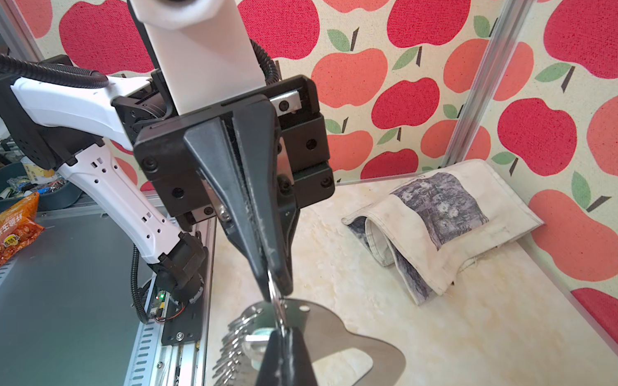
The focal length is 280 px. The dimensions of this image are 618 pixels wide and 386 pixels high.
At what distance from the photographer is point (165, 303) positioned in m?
0.526

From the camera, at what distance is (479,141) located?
81.5 centimetres

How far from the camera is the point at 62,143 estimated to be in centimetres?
33.0

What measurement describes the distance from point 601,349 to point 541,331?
0.282 ft

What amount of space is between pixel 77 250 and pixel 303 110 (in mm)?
761

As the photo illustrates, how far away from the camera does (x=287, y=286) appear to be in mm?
87

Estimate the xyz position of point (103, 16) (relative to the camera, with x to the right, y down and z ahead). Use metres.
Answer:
(-0.403, -0.322, 0.498)

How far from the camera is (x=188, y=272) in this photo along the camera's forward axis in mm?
482

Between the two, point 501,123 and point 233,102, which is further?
point 501,123

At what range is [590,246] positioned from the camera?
23.07 inches

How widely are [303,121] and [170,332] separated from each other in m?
0.526

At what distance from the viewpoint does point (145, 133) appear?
12.5 cm

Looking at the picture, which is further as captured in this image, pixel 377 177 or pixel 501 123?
pixel 377 177

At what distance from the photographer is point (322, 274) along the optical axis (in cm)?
61.5

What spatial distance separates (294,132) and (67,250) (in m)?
0.779

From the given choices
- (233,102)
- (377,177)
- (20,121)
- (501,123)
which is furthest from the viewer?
(377,177)

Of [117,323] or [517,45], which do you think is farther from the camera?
[517,45]

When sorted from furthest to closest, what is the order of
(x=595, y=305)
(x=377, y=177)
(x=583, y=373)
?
1. (x=377, y=177)
2. (x=595, y=305)
3. (x=583, y=373)

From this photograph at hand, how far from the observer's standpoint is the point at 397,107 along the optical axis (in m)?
0.760

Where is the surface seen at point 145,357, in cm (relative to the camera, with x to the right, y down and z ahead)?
(-29.7, 27.8, 47.8)

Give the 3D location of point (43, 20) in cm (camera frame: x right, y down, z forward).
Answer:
(-51.6, -31.1, 48.2)

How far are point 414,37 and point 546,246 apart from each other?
0.520 metres

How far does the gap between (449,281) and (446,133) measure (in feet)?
1.484
